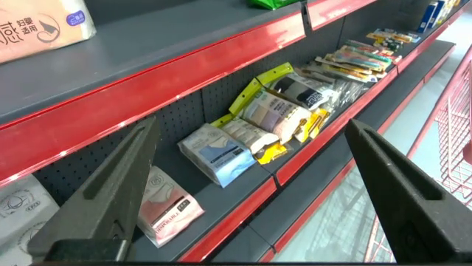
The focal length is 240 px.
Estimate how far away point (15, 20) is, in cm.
22.9
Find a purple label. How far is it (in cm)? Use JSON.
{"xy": [76, 18], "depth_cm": 26.1}
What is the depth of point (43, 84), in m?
0.207
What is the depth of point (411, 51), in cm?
114.2
